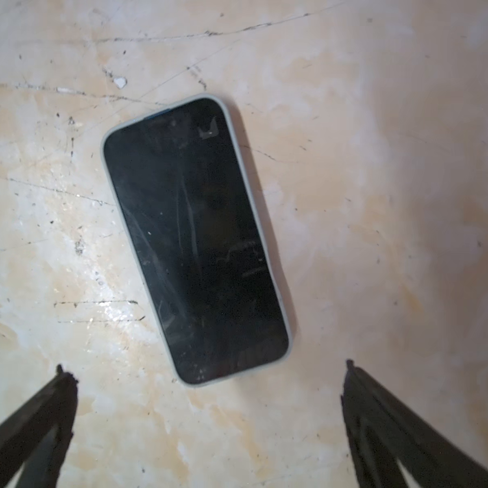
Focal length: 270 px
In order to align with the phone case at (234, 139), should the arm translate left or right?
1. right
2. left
1
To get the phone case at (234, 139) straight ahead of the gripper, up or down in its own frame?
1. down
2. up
2
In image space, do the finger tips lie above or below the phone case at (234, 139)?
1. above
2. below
2
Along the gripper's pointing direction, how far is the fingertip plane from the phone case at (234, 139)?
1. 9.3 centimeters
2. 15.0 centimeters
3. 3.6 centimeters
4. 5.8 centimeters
1
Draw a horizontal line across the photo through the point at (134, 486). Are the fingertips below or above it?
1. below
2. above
2
